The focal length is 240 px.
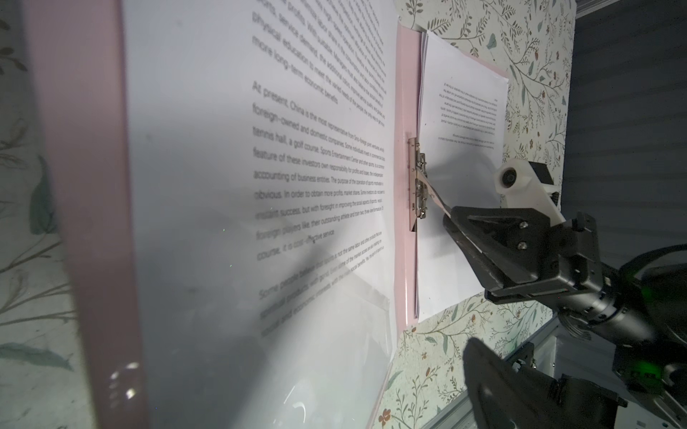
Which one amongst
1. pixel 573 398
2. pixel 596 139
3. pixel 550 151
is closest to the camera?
pixel 573 398

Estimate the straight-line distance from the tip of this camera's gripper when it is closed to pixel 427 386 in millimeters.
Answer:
300

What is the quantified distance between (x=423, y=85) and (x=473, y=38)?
14.0 centimetres

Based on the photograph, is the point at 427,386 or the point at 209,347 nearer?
the point at 209,347

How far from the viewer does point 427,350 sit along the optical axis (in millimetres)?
312

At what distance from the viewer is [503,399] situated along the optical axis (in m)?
0.072

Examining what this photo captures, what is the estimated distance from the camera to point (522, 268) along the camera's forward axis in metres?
0.201

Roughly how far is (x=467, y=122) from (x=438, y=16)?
12.1cm

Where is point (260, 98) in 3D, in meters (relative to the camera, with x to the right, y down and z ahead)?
(-0.029, -0.038, 0.085)

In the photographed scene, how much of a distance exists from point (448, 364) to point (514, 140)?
14.18 inches

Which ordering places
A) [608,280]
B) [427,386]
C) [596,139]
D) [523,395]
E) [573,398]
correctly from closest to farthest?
1. [523,395]
2. [608,280]
3. [427,386]
4. [573,398]
5. [596,139]

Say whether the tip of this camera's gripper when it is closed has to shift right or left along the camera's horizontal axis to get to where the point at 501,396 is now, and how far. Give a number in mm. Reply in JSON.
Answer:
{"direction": "right", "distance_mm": 49}

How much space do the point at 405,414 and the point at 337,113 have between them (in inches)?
13.22

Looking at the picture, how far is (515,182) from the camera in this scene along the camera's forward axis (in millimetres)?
265

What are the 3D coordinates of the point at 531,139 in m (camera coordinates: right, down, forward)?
(0.357, -0.134, 0.460)

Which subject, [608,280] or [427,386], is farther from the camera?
[427,386]

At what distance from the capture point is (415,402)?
12.07 inches

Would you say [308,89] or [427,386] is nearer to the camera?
[308,89]

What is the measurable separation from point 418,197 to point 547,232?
0.118 m

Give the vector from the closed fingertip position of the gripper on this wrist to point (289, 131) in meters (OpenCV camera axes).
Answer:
(-0.021, -0.082, 0.003)

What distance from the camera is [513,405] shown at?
0.068 m

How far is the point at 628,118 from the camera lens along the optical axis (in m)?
0.543

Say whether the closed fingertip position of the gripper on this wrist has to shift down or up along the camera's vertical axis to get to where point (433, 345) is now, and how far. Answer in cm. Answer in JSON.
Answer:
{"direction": "down", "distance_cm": 11.2}

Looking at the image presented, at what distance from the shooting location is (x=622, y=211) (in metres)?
0.555

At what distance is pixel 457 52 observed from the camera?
301 millimetres

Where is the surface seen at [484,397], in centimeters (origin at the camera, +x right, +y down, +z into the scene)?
(4.8, 5.8, 8.2)
